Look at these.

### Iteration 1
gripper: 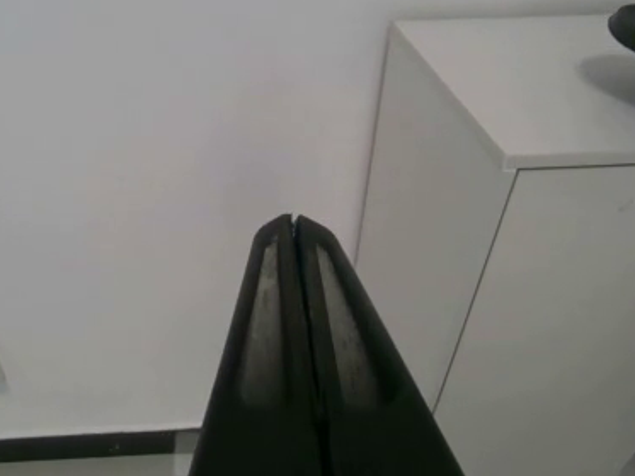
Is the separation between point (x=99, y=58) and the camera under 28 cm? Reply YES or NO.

NO.

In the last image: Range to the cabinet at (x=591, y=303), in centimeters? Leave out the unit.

39.8

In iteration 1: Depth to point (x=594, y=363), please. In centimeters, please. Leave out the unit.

44.7


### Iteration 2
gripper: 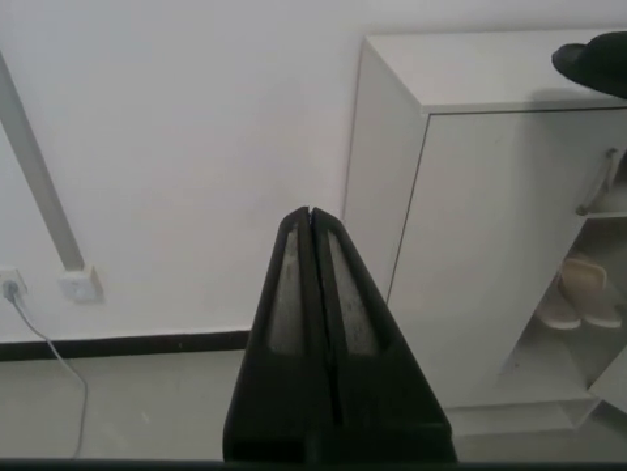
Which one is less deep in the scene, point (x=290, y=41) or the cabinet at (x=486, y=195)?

cabinet at (x=486, y=195)

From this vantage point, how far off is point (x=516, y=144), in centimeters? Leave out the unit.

43.1

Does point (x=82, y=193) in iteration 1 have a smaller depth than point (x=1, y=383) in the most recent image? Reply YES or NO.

YES.

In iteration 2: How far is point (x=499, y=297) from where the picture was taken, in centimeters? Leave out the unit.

58.9

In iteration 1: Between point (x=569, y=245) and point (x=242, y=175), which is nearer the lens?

point (x=569, y=245)

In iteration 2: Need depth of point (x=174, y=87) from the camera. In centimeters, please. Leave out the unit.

59.7

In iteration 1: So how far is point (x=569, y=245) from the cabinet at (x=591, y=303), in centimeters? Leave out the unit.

6.6

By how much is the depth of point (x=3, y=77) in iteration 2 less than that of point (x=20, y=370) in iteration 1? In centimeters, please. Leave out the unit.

16.6

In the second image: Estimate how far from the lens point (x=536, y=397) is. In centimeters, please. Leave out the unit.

81.3

